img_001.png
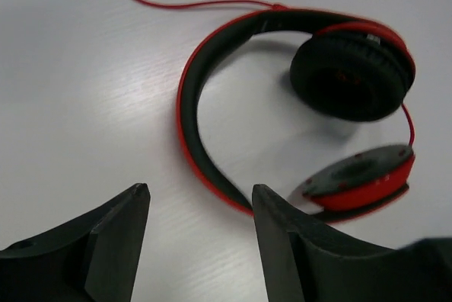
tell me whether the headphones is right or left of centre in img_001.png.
right

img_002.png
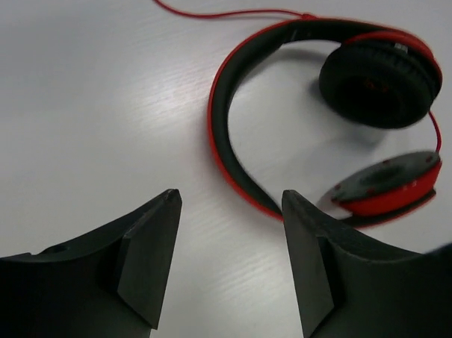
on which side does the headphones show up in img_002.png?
right

